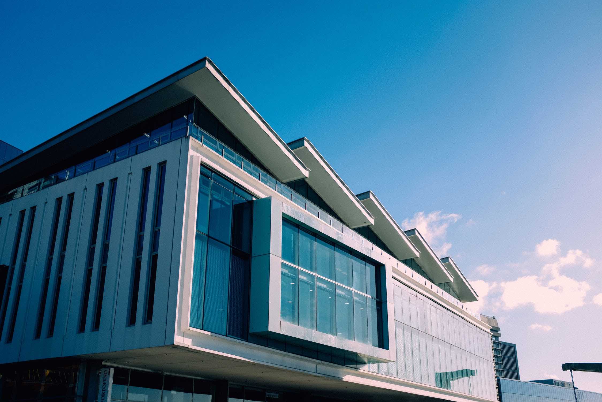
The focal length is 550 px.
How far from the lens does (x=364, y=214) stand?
113 feet

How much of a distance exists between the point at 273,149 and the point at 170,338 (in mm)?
11862

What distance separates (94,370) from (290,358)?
7751mm

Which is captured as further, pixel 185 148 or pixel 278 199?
pixel 278 199

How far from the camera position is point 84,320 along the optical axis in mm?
20594

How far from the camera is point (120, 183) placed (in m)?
21.8

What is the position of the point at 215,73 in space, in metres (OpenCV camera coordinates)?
(-3.53, -5.26, 22.84)

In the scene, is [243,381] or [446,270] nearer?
[243,381]

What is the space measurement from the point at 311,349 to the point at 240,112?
11.0 m

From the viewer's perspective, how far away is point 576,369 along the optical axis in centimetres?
3834

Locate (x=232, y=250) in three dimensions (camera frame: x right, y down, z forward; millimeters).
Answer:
(-2651, 1943, 21453)

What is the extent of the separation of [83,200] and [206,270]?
272 inches

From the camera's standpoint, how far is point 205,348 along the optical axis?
1898 cm

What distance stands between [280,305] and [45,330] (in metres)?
9.23

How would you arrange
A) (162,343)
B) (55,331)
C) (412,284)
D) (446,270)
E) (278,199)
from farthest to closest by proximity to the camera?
(446,270) → (412,284) → (278,199) → (55,331) → (162,343)

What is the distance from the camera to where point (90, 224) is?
2202 centimetres

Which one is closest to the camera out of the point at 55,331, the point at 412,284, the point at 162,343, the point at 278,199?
the point at 162,343

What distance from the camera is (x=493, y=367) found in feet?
160

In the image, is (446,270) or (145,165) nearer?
(145,165)

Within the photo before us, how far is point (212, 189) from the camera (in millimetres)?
21094

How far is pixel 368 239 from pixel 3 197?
876 inches

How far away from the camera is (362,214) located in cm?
3441

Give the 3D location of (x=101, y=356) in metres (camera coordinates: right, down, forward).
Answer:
(-7.25, 5.63, 19.97)
